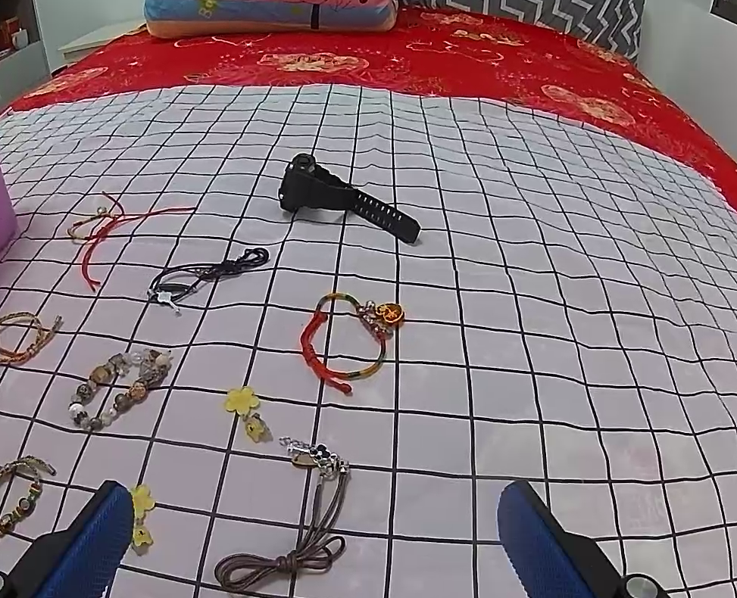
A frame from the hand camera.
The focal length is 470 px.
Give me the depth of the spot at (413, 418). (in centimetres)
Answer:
27.3 cm.
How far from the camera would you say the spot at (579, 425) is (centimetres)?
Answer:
28.0 cm.
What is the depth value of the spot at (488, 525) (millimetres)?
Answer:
228 mm.
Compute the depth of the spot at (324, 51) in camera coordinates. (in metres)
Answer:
0.915 m.
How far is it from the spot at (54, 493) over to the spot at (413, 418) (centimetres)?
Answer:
22.3 cm.
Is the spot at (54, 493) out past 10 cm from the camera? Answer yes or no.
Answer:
Yes.
